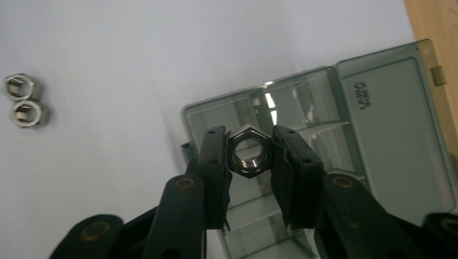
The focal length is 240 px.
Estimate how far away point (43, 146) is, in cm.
19.2
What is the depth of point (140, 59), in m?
0.21
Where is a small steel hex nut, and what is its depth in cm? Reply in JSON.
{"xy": [250, 165], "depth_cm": 9.0}
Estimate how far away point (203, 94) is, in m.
0.21
